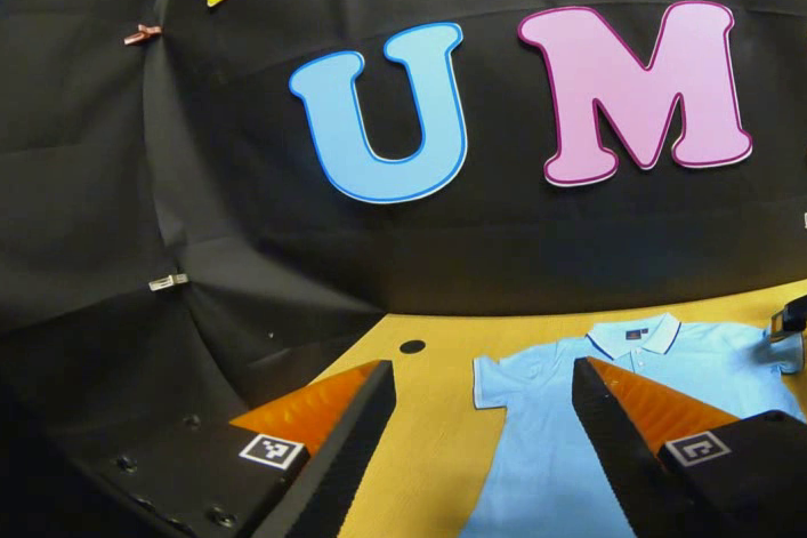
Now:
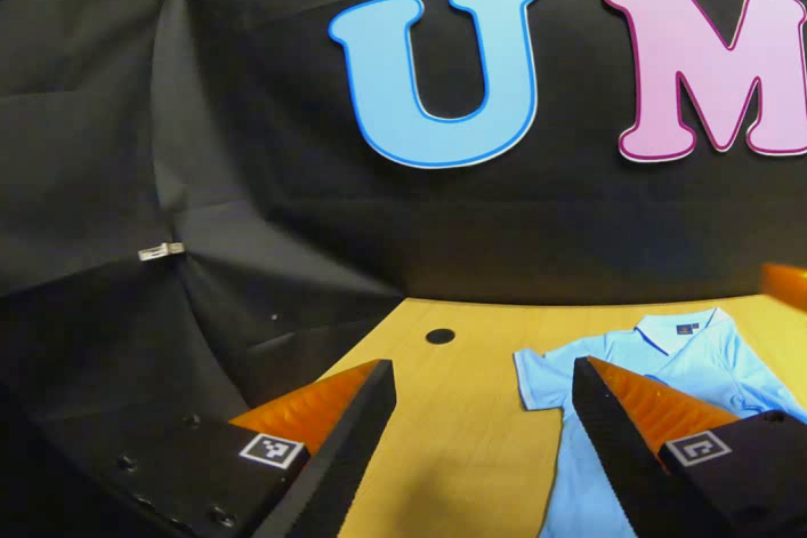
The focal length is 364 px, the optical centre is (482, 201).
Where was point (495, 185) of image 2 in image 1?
[444, 214]
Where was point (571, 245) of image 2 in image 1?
[516, 261]
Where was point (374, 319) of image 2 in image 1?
[358, 334]
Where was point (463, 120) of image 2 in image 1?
[407, 160]
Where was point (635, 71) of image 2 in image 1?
[553, 103]
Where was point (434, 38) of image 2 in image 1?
[376, 88]
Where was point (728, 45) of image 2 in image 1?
[646, 65]
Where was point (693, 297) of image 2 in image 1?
[642, 304]
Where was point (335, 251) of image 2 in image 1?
[317, 276]
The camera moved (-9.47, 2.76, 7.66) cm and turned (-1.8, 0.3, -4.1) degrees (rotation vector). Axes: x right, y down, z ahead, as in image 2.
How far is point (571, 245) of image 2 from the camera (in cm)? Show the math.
Same point in image 1: (516, 261)
Lens distortion: too large to triangulate
Depth ≈ 57.7 cm
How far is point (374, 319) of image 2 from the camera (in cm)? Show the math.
Same point in image 1: (358, 334)
Lens distortion: too large to triangulate
Depth ≈ 72.7 cm
